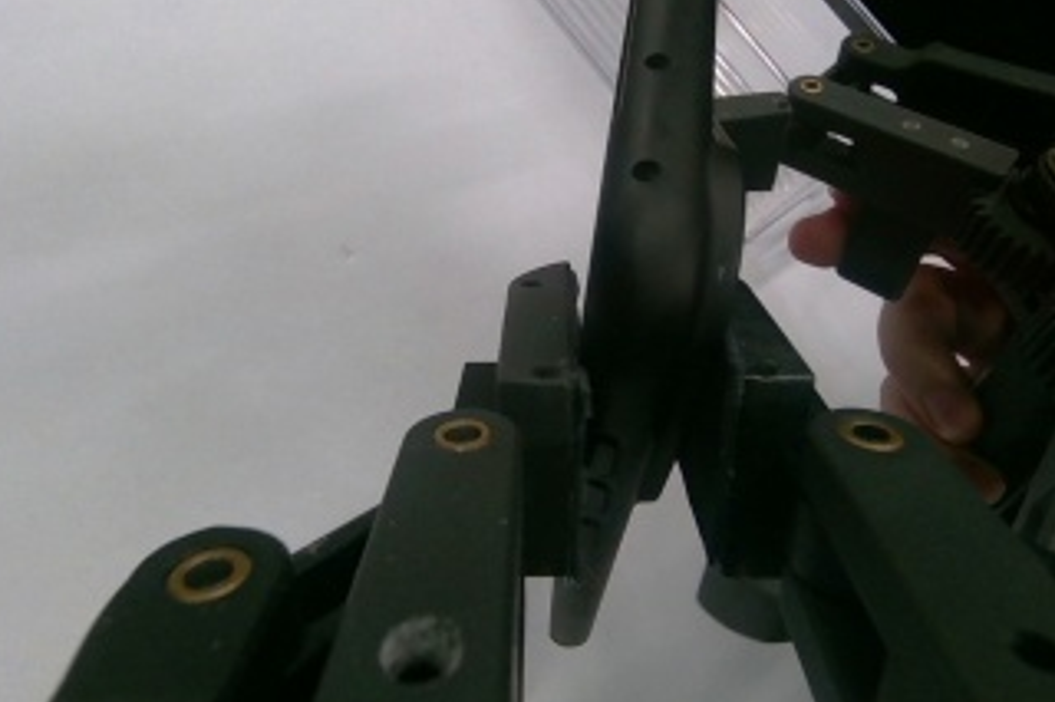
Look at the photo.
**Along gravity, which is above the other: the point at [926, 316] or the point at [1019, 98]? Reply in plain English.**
Of the point at [926, 316] and the point at [1019, 98], the point at [1019, 98] is higher.

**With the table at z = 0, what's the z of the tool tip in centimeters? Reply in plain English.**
The tool tip's height over the table is 13.6 cm.

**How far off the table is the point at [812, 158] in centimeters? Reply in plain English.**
Relative to the table, the height of the point at [812, 158] is 13.1 cm.

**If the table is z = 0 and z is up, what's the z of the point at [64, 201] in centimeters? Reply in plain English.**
The point at [64, 201] is 0.0 cm above the table.

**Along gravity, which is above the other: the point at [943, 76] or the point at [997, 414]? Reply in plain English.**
Of the point at [943, 76] and the point at [997, 414], the point at [943, 76] is higher.

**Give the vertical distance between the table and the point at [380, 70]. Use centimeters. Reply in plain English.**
The point at [380, 70] is 0.0 cm above the table.

